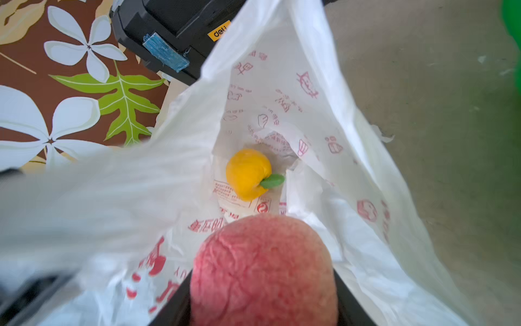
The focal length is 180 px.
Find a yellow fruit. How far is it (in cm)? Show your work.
Pixel: (248, 173)
Edge pixels: (234, 190), (268, 159)
Apparent size = √((268 − 234)² + (190 − 159)²) = 46 px
Actual size ≈ 6.0 cm
Distance from the camera = focal length × actual size / apparent size = 180 × 6.0 / 46 = 23.5 cm
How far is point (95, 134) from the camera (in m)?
0.487
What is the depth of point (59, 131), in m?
0.435
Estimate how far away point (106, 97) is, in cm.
48.1
